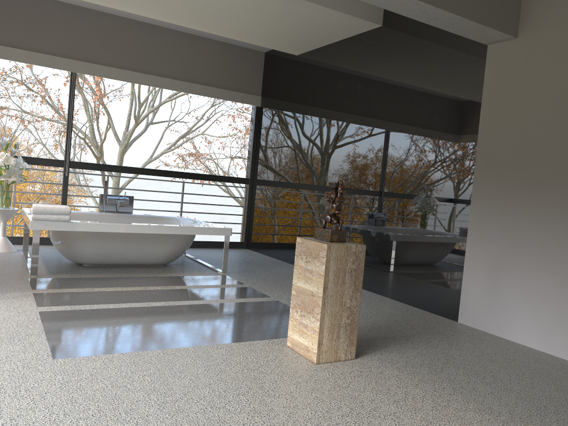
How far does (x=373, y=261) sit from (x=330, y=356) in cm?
233

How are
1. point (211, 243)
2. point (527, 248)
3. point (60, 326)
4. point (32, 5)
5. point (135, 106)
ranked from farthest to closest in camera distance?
point (135, 106)
point (211, 243)
point (32, 5)
point (527, 248)
point (60, 326)

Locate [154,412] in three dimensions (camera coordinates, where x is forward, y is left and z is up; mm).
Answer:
(2082, 548, -865)

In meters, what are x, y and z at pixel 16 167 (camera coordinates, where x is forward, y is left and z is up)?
(5.49, 2.99, 0.45)

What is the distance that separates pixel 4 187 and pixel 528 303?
208 inches

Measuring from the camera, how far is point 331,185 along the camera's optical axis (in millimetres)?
2985

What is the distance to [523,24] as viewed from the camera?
3782mm

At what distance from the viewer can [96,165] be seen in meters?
6.38

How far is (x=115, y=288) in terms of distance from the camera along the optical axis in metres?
4.22

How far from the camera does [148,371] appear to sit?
8.21 ft

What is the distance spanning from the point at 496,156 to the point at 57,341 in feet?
11.1

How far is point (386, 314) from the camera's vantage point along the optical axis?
4177 mm

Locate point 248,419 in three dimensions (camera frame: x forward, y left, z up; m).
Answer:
(2.10, 0.15, -0.90)

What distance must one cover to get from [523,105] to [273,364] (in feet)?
8.82

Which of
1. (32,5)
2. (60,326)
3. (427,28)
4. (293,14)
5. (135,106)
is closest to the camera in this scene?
(60,326)

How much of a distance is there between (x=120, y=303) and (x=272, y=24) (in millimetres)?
3445

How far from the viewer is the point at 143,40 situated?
6.52 metres

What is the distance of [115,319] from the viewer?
3347 millimetres

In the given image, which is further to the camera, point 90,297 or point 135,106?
point 135,106

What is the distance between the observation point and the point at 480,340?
3.65 meters

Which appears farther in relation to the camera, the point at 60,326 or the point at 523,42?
the point at 523,42

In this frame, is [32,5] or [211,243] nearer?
[32,5]

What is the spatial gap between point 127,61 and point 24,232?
2540mm
